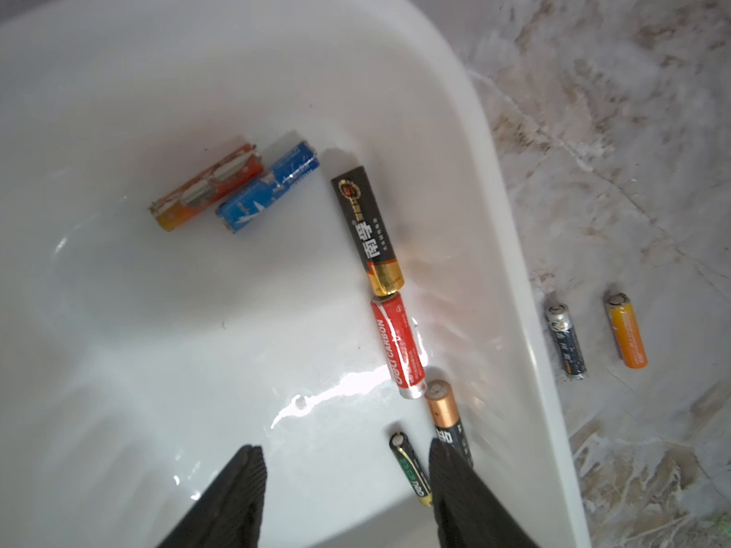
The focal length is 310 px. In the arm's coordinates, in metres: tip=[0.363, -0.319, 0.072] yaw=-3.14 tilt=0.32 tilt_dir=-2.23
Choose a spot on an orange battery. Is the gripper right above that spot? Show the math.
Orange battery: pixel (619, 307)
Spot straight below the gripper: (325, 371)
Gap right in the image ≈ 0.156 m
Gap up in the image ≈ 0.024 m
Image right, in the arm's axes = (cos(yaw), sin(yaw)) = (cos(-3.14), sin(-3.14)) = (-1.000, -0.002)
Image up, in the arm's axes = (-sin(yaw), cos(yaw)) = (0.002, -1.000)
Move = gap right × image right + gap up × image up = 0.156 × (-1.000, -0.002) + 0.024 × (0.002, -1.000) = (-0.156, -0.024) m
Target = tip + move = (0.363, -0.319) + (-0.156, -0.024) = (0.207, -0.343) m
Distance to move = √((-0.156)² + (-0.024)²) = 0.158 m
Lined up (within 0.02 m)? 0.158 ≥ 0.02, so no
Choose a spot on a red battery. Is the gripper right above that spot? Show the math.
Red battery: pixel (391, 316)
Spot straight below the gripper: (325, 371)
Gap right in the image ≈ 0.029 m
Gap up in the image ≈ 0.027 m
Image right, in the arm's axes = (cos(yaw), sin(yaw)) = (cos(-3.14), sin(-3.14)) = (-1.000, -0.002)
Image up, in the arm's axes = (-sin(yaw), cos(yaw)) = (0.002, -1.000)
Move = gap right × image right + gap up × image up = 0.029 × (-1.000, -0.002) + 0.027 × (0.002, -1.000) = (-0.029, -0.027) m
Target = tip + move = (0.363, -0.319) + (-0.029, -0.027) = (0.334, -0.346) m
Distance to move = √((-0.029)² + (-0.027)²) = 0.040 m
Lined up (within 0.02 m)? 0.040 ≥ 0.02, so no
